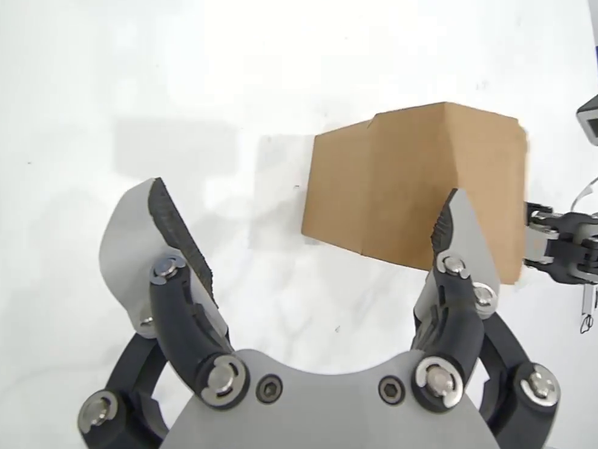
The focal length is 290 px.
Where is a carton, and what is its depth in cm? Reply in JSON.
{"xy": [413, 189], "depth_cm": 13.2}
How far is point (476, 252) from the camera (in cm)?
9.4
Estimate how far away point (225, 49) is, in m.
0.197
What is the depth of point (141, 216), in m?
0.081
